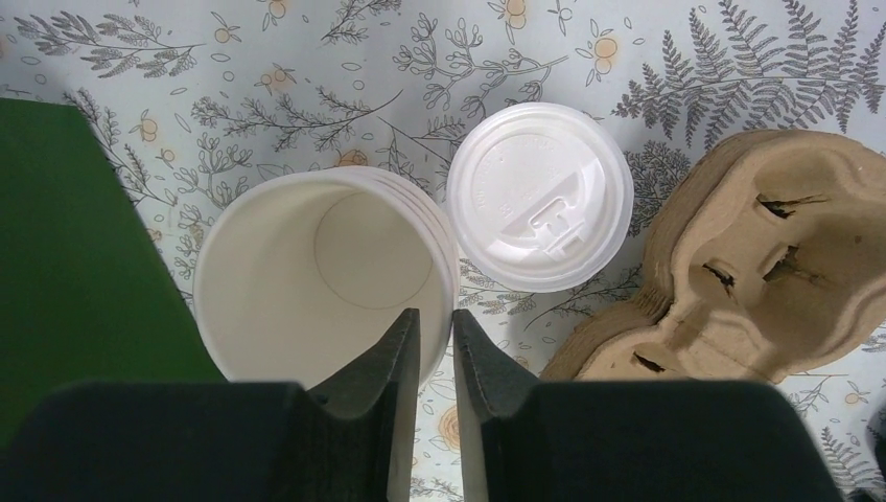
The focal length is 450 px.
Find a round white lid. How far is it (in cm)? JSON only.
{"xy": [541, 196], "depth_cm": 23.3}
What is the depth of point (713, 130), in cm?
27.0
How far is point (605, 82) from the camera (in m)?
0.266
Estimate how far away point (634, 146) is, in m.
0.273
